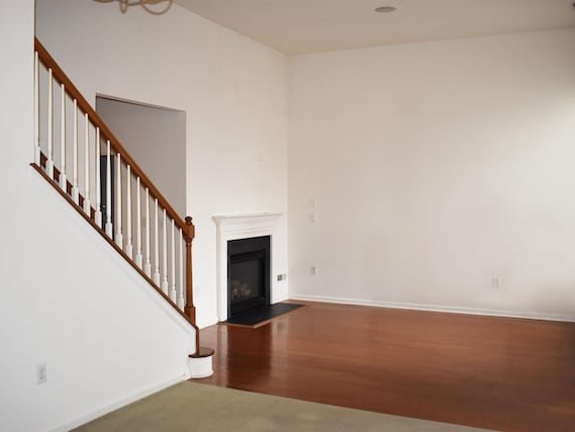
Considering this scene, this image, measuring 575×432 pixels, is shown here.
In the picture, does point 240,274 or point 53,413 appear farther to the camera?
point 240,274

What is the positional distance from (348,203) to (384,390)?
4.01 metres

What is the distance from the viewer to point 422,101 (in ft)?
25.9

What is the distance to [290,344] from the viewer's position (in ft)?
20.0

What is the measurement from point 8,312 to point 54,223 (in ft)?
1.98

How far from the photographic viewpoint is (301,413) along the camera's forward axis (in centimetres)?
416

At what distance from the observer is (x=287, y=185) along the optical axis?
8759mm

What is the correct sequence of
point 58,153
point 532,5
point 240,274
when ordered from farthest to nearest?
point 240,274 → point 532,5 → point 58,153

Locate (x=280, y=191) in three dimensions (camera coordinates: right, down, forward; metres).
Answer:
(-0.10, -0.34, 8.60)

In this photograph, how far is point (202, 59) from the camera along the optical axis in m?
6.89

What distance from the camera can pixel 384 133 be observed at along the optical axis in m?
8.13

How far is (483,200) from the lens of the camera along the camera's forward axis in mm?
7612

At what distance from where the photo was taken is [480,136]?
25.0 ft

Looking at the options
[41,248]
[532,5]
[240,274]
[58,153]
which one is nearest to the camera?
[41,248]

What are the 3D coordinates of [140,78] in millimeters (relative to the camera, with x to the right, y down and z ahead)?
(-1423, -1335, 6035)

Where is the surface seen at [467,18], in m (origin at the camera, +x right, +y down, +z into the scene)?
(1.98, -2.17, 6.80)

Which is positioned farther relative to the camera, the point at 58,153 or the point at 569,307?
the point at 569,307

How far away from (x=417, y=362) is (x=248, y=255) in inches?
120

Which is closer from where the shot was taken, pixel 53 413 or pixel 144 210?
pixel 53 413

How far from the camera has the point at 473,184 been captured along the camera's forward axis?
25.1 feet

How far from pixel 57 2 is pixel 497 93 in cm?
506

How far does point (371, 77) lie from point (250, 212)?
242 centimetres

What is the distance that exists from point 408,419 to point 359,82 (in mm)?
5251
